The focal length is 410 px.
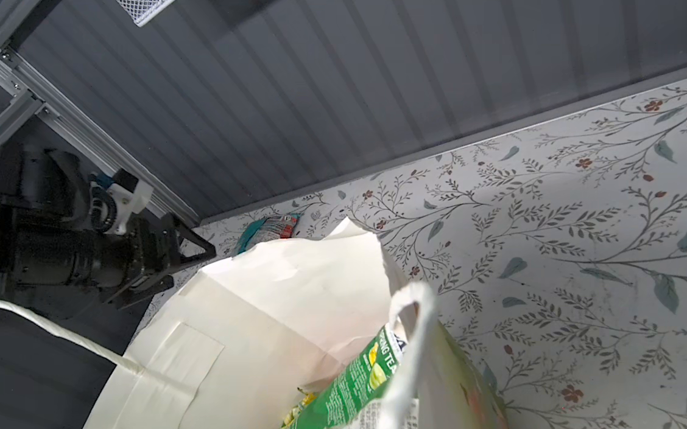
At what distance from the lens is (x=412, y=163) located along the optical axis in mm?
637

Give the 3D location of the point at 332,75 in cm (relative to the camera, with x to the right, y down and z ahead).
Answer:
(-1.7, -19.1, 62.2)

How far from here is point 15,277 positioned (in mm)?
371

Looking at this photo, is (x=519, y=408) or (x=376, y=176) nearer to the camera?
(x=519, y=408)

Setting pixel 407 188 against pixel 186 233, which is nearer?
pixel 186 233

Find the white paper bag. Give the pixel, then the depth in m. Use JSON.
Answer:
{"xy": [192, 394], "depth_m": 0.271}

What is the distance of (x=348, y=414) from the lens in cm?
23.6

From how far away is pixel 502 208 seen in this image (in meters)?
0.491

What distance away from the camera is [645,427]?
11.52 inches

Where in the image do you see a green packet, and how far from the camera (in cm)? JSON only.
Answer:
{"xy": [337, 400], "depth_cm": 25.0}

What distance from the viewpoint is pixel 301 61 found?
616 millimetres

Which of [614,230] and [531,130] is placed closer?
[614,230]

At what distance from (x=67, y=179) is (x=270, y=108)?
342 mm

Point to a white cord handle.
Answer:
[404, 369]

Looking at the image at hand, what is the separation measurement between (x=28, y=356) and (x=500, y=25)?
2.865 ft

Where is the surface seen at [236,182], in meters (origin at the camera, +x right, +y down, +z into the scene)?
(-0.224, -0.059, 0.861)

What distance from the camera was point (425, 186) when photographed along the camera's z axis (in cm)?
59.1

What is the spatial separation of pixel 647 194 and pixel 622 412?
0.206 metres

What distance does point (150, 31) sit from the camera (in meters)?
0.642

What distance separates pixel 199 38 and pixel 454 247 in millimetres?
468
